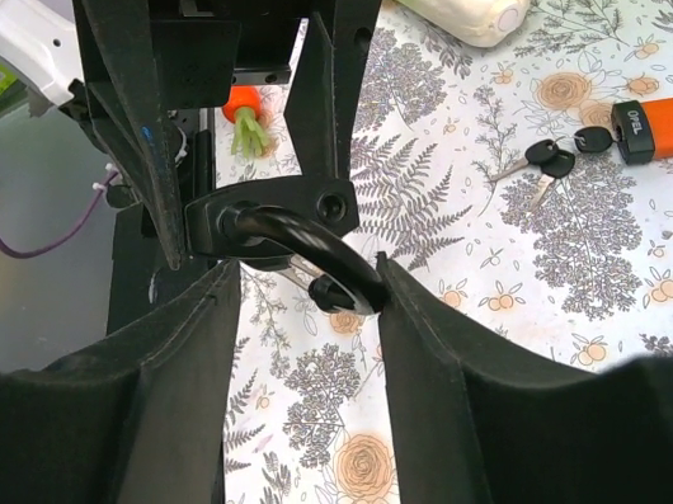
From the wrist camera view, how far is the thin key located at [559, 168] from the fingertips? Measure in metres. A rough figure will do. 0.29m
